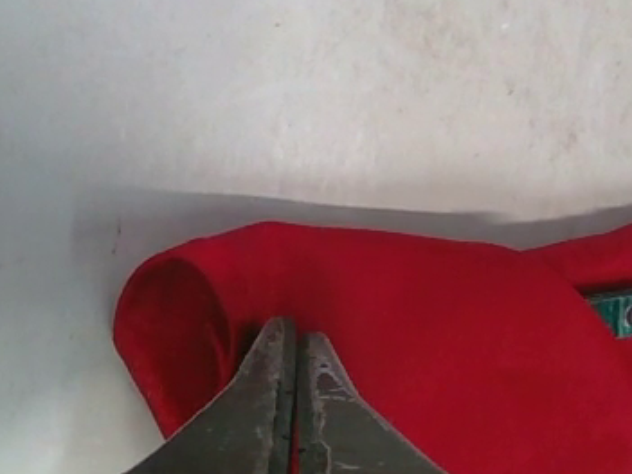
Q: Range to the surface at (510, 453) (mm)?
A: Maybe 191 mm.
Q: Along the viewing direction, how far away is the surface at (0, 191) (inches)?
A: 5.0 in from the camera.
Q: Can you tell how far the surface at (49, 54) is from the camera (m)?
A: Approximately 0.126 m.
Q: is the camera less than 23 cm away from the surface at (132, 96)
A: Yep
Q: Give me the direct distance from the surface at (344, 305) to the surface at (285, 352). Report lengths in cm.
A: Looks like 3.0 cm.
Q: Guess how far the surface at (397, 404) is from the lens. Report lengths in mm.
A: 168 mm, roughly.
